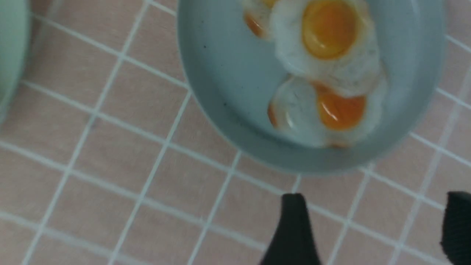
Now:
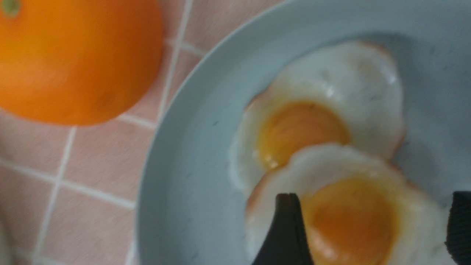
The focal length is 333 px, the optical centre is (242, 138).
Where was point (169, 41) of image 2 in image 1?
out of view
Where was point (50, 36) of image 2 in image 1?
out of view
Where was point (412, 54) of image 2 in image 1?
out of view
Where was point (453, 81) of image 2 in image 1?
out of view
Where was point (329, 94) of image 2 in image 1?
out of view
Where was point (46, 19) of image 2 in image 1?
out of view
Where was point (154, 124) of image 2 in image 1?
out of view
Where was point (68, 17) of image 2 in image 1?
out of view
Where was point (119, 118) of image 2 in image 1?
out of view
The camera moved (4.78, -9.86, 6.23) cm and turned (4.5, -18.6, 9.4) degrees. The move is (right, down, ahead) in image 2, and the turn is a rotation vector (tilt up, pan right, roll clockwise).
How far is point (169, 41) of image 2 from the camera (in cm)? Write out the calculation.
In image 1: out of view, so can't triangulate
Depth by eye ≈ 16.6 cm
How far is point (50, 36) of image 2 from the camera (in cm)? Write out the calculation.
In image 1: out of view, so can't triangulate
Depth by eye ≈ 11.3 cm
